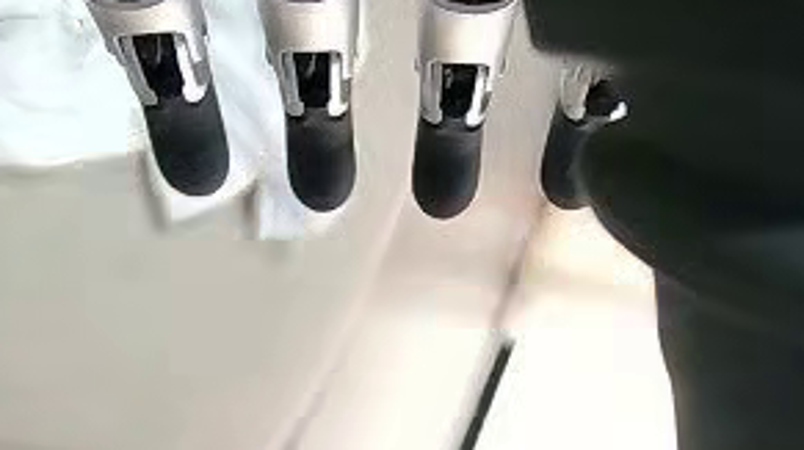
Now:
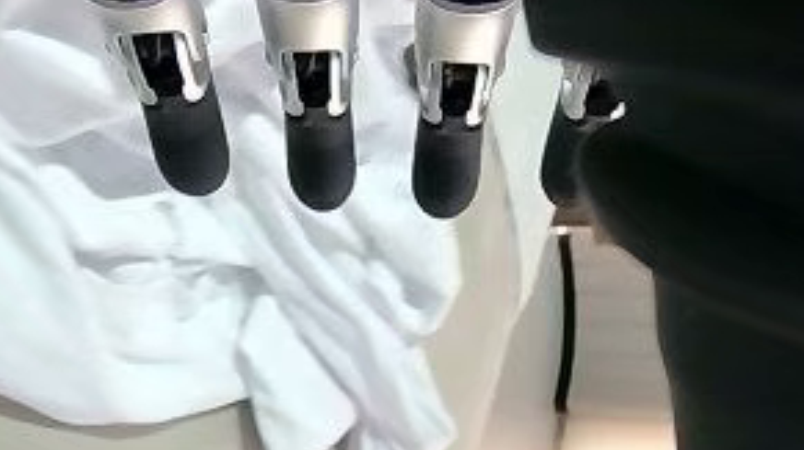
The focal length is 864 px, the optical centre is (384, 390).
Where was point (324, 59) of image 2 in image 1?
on the gripper
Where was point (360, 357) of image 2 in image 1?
[248, 116]
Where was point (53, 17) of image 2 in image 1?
out of view
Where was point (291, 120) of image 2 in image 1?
on the gripper
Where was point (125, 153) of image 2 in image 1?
out of view
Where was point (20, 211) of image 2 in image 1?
out of view
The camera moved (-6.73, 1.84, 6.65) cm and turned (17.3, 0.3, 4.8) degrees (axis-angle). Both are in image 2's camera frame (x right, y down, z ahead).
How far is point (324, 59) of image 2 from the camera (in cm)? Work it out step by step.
Same point in image 1: it moves with the camera, so can't triangulate
Depth ≈ 14.3 cm
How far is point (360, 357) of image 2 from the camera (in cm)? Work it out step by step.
Same point in image 1: (248, 116)
Lens distortion: small
Corrected for the turn = (248, 116) rotated by (-17.3, -0.3, -4.8) degrees = (239, 397)
Shift in x = 239 - 360 = -121 px
Pixels from centre = 239 - 384 = -145 px
Depth = (focal length · move right - pixels from centre · move ahead) / shift = (864 · (-6.73) - (-145) · 6.65) / (-121) = (-5814.72 - (-964.25)) / (-121) = -4850.47 / (-121) = 40.1 cm
